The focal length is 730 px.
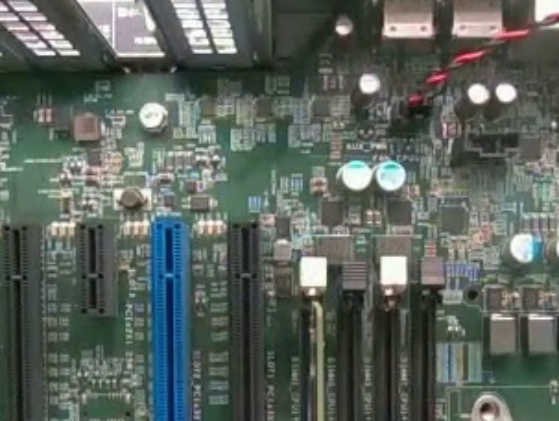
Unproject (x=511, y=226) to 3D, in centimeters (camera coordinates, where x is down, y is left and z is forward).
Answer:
(0.5, -6.5, 20.2)

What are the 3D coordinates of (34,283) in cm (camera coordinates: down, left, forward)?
(2.0, 6.7, 19.8)

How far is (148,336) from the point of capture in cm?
20.1

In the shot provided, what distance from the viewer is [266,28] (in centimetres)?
18.0

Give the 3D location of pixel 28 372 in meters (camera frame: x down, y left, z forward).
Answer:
(0.044, 0.068, 0.194)

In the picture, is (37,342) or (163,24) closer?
(163,24)

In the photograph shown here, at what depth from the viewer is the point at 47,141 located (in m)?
0.206

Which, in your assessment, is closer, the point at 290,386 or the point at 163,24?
the point at 163,24

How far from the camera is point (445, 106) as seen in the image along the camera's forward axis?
205 millimetres

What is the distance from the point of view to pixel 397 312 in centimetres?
19.7

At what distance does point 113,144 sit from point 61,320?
0.051 m

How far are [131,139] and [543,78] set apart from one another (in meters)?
0.115

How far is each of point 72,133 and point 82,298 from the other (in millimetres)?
46

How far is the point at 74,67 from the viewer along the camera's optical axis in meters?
0.204

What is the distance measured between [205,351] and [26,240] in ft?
0.185

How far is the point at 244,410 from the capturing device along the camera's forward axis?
193 millimetres

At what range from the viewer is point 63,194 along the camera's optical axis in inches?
8.06

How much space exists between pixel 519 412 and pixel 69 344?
128 millimetres

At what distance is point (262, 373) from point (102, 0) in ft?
0.332

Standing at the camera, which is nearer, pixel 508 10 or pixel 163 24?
pixel 163 24

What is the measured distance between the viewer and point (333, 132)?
0.674ft
